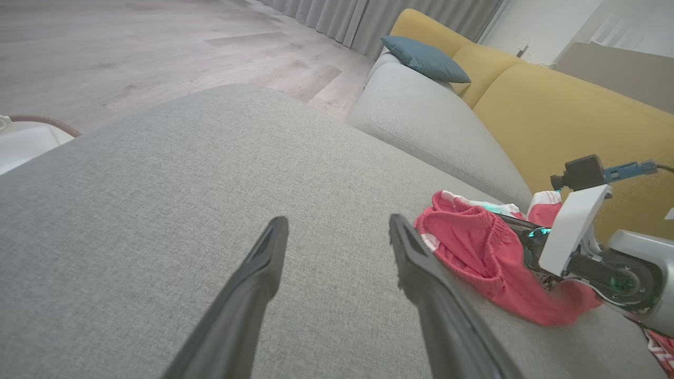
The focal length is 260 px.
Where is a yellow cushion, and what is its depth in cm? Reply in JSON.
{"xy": [555, 119], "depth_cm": 83.6}
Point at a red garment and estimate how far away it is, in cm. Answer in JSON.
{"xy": [478, 250], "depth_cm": 24.9}
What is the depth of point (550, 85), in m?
0.958
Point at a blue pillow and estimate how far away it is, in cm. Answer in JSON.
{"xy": [419, 56], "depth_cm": 152.0}
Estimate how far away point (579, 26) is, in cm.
139.2
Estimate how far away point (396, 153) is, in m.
0.440
